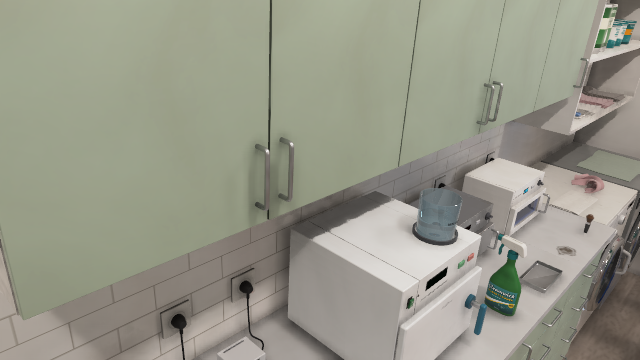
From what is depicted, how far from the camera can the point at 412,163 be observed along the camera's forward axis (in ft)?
6.26

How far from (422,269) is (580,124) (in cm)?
166.7

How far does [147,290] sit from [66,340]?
197mm

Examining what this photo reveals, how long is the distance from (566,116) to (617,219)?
63.7cm

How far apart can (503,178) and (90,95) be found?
1.87 m

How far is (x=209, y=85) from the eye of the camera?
2.525 ft

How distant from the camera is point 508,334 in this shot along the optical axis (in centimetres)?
153.1

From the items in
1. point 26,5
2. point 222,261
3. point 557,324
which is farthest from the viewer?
point 557,324

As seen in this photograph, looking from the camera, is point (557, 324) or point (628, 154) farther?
point (628, 154)

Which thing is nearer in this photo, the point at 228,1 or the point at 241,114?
the point at 228,1

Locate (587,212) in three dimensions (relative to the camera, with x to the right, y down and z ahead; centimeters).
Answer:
(133.3, 16.2, 239.1)

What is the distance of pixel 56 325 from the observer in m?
1.03

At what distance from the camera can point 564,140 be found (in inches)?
131.68

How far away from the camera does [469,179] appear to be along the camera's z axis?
84.28 inches

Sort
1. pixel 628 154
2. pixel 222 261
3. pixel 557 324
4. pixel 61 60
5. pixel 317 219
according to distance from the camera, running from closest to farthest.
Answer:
pixel 61 60 < pixel 222 261 < pixel 317 219 < pixel 557 324 < pixel 628 154

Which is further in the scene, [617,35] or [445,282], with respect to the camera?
[617,35]

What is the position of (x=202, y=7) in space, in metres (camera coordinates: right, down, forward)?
(-0.175, -0.258, 0.717)

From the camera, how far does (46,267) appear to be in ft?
2.21

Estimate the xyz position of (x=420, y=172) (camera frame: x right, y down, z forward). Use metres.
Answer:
(0.415, -0.031, 1.981)

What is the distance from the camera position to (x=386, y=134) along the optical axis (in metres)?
1.18

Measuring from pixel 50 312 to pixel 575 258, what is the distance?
6.171ft

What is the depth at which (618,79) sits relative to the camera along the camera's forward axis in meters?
3.12

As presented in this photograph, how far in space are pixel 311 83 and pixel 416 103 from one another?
0.40 meters
